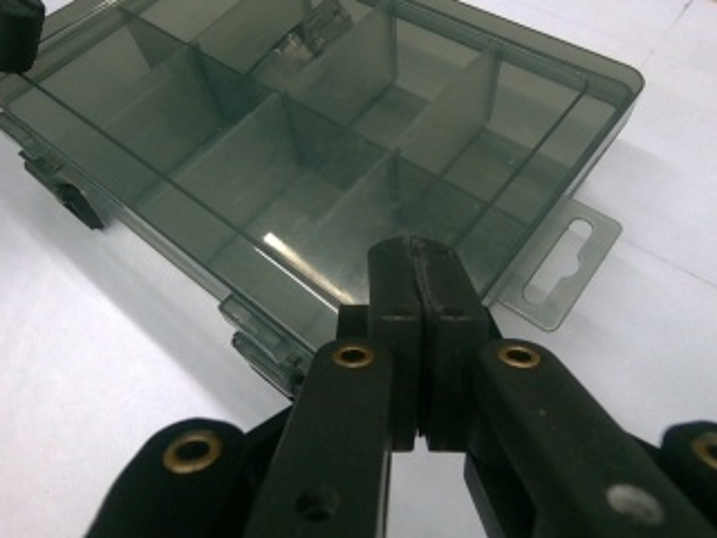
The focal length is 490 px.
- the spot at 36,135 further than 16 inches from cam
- no
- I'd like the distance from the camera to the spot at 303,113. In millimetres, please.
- roughly 166 millimetres
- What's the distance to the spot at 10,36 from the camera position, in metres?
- roughly 0.158 metres
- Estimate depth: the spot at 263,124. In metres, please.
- roughly 0.168 metres
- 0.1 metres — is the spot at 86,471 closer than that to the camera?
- no
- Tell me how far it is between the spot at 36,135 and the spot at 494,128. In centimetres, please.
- roughly 16.6 centimetres
